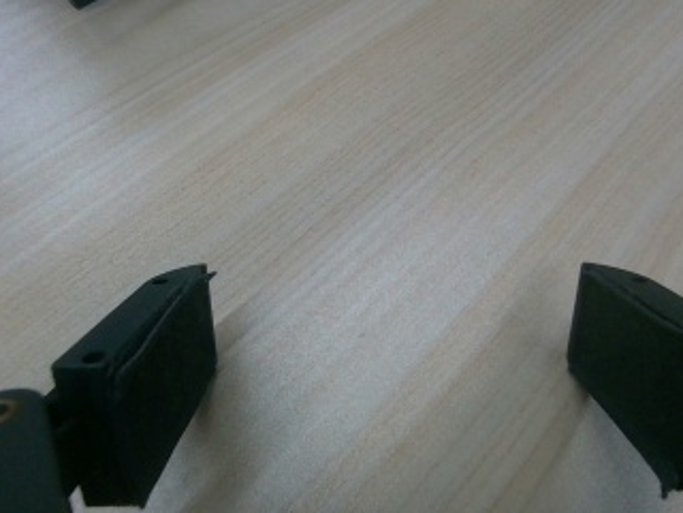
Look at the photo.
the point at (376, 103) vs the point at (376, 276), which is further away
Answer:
point at (376, 103)
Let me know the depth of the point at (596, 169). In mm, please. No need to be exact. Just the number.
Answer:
129
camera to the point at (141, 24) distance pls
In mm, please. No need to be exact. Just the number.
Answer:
164
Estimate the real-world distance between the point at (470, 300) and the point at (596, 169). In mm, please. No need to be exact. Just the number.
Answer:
57
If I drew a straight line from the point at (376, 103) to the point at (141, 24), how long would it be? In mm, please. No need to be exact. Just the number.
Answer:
90
